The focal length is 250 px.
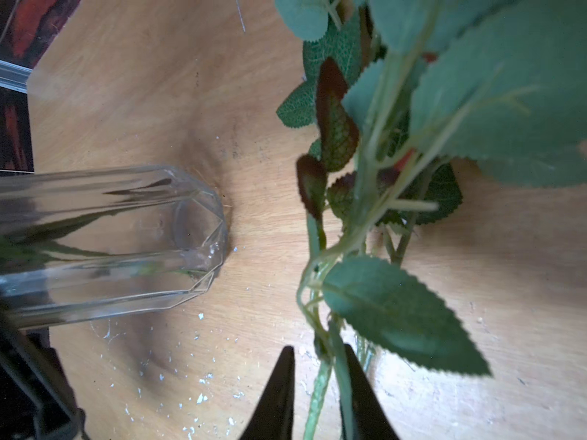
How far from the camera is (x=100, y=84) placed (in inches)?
13.62

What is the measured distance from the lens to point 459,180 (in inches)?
4.45

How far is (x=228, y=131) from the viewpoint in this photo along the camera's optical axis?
0.670 ft

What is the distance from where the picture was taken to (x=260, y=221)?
7.48 inches

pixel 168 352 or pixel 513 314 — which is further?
pixel 168 352

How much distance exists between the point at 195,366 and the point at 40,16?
1.938 ft

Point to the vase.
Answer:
(106, 236)

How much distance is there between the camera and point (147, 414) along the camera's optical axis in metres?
0.323

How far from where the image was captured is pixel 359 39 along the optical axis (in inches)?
4.47

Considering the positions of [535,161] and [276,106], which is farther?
[276,106]

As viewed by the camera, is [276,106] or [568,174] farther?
[276,106]

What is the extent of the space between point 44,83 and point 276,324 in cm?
62.2

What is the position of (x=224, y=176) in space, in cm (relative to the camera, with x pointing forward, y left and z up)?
(21.0, 5.7, 3.4)

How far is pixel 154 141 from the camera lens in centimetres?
27.2

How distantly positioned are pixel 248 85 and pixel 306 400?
0.219m

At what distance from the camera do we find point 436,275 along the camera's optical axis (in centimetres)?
12.2

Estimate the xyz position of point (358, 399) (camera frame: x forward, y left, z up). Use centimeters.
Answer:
(6.6, -1.8, -4.6)

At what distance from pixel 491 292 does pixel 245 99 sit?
0.192 metres
